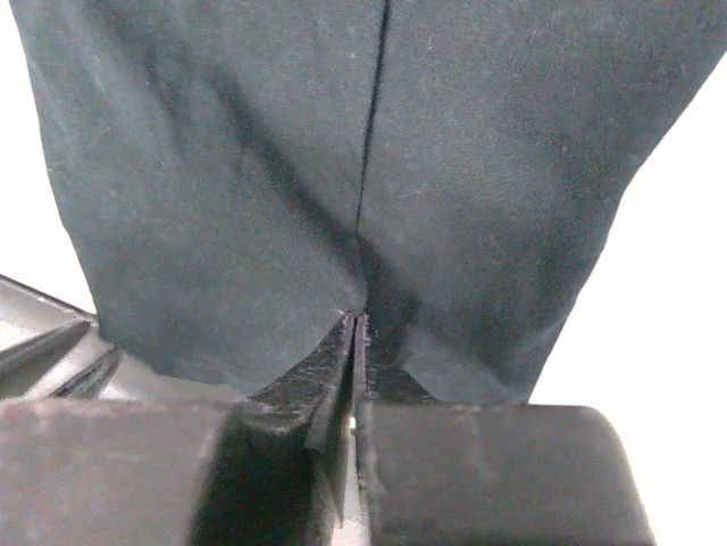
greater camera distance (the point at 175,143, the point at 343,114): point at 175,143
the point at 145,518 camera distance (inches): 1.1
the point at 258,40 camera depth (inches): 5.3
